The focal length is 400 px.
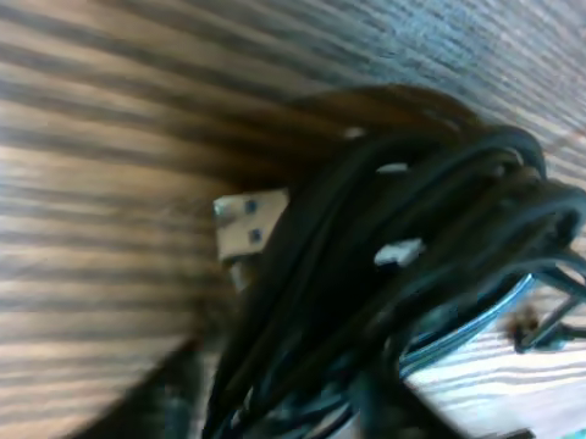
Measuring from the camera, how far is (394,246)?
7.9cm

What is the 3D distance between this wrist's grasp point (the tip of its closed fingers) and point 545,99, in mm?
89

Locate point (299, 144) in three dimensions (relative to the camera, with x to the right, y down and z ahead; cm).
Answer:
(0.1, -1.4, 7.6)

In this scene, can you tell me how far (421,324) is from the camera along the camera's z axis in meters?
0.09

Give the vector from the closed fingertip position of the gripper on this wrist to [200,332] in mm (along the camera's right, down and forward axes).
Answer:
(-19, -6, 2)

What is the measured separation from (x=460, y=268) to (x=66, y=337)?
0.273 ft

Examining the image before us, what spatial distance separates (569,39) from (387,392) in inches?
3.29

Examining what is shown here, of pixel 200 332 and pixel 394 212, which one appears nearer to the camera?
pixel 394 212

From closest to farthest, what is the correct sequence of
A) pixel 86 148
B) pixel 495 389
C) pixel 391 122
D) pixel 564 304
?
pixel 86 148 < pixel 391 122 < pixel 564 304 < pixel 495 389

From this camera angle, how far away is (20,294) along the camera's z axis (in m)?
0.07

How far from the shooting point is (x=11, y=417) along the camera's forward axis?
0.09 m

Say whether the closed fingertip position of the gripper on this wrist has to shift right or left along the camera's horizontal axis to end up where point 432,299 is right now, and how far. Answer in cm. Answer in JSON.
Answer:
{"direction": "right", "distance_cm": 3.2}

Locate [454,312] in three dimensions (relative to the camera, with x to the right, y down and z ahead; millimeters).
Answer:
(37, 22, 92)

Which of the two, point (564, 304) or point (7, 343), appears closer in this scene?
point (7, 343)

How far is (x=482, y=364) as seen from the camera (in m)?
0.19

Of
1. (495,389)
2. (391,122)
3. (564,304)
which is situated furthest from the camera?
(495,389)

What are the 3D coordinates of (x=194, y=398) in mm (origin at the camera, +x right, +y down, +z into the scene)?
(-21, 37, 82)

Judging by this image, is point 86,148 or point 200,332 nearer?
point 86,148

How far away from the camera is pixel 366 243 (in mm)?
75

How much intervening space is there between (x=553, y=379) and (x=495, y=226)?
25.4 cm

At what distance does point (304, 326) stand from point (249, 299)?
0.039 feet

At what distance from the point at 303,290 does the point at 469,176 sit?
0.04 m

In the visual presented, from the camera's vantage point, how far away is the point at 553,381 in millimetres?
267

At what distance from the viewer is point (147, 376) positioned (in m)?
0.10

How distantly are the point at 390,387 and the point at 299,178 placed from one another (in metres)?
0.04

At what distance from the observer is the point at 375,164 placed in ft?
0.25

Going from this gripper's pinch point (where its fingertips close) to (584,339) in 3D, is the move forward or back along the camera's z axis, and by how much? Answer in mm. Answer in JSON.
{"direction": "forward", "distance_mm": 132}
